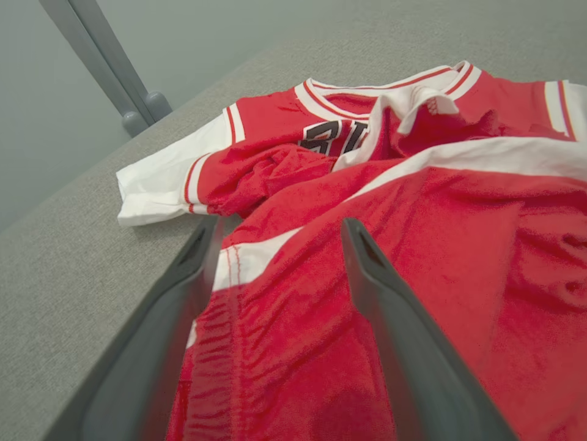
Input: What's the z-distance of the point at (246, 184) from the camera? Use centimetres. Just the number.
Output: 16.8
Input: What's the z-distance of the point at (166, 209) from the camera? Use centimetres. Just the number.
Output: 18.9
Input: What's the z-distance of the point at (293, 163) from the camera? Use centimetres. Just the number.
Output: 17.0
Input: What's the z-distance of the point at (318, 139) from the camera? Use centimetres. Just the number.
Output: 18.0
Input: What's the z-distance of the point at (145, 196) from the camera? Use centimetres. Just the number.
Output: 19.6
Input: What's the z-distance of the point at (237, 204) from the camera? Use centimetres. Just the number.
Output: 17.5
